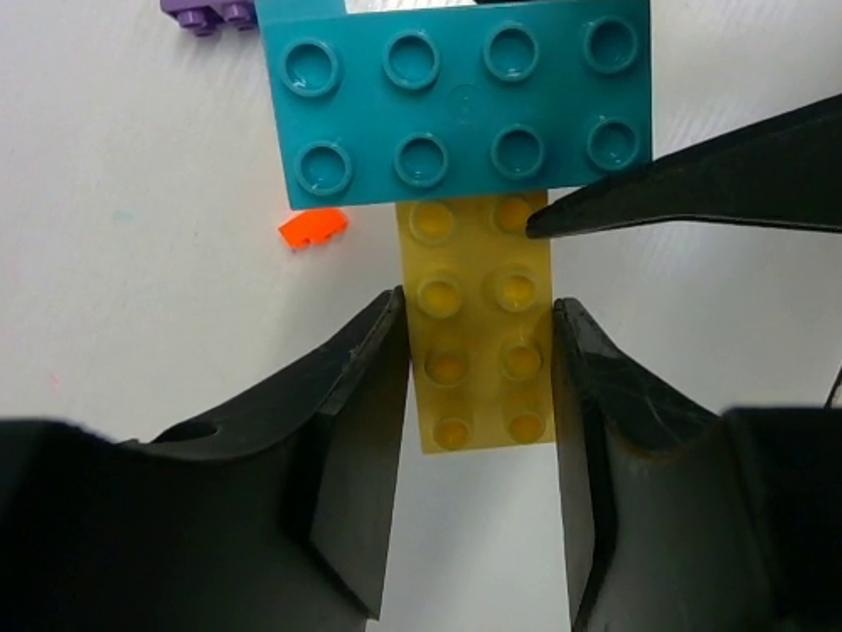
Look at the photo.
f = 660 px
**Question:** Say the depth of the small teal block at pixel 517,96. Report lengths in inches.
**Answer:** Close to 4.3 in.

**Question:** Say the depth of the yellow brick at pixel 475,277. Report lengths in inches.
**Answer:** Close to 5.3 in.

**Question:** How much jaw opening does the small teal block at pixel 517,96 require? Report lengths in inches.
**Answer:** The small teal block at pixel 517,96: about 1.2 in.

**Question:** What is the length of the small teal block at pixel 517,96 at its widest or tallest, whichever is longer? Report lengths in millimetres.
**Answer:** Maybe 62 mm.

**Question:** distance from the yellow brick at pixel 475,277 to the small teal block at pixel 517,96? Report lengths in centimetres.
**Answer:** About 4.2 cm.

